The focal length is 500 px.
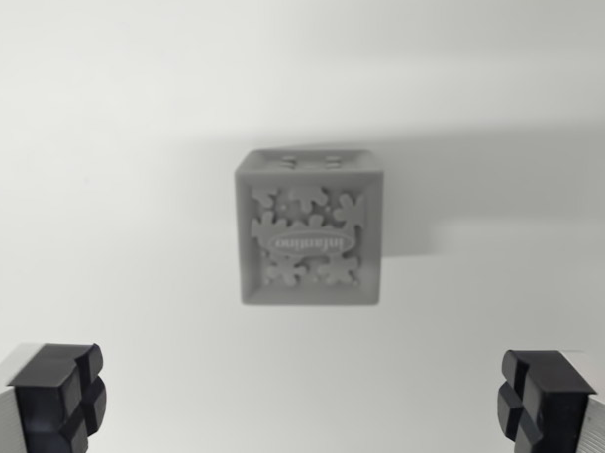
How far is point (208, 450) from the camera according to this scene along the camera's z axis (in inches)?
10.94

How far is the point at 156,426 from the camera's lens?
274mm

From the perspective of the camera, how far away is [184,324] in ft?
0.841

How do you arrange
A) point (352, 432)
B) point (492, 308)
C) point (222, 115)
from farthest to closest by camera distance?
point (352, 432)
point (492, 308)
point (222, 115)

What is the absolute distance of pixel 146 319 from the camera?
0.256 m

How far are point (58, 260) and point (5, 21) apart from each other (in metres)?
0.109

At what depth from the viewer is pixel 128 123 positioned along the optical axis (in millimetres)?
228

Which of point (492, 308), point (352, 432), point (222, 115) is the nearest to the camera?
point (222, 115)

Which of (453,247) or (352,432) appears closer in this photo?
(453,247)

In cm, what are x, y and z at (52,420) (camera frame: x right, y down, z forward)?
(-4.4, 3.5, 9.0)

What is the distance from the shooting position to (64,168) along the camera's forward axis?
0.770 feet

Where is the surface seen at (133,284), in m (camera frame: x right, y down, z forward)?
(-0.084, 0.029, 0.251)

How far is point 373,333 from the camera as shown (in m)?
0.255

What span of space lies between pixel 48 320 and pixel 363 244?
17.1cm

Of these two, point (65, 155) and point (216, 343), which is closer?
point (65, 155)

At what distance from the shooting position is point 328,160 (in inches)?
8.63

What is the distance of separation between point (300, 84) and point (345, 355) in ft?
0.449

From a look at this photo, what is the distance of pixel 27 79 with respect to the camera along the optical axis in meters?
0.224

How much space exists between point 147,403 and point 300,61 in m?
0.192

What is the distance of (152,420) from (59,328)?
69 millimetres

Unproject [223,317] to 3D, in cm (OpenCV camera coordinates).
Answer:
(-4.0, 4.6, 25.5)

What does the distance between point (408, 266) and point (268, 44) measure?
0.121 metres

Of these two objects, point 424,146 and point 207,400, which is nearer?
point 424,146
